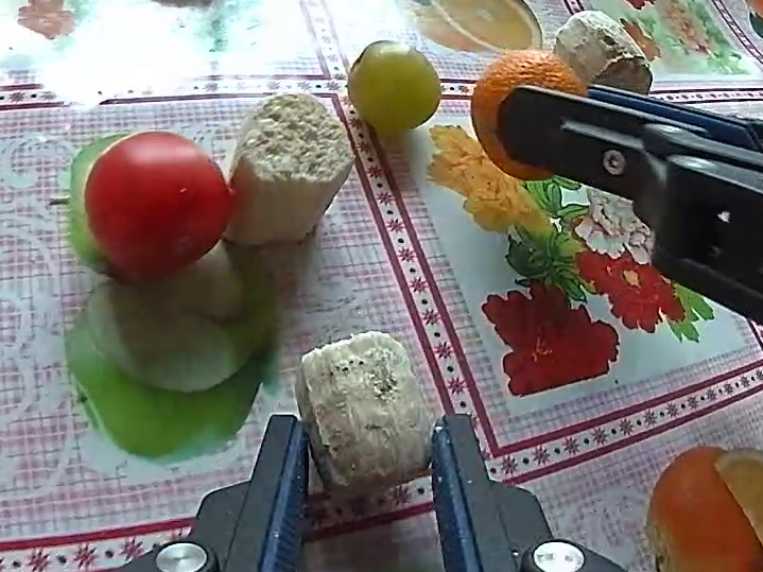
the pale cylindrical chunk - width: 0.9 inches
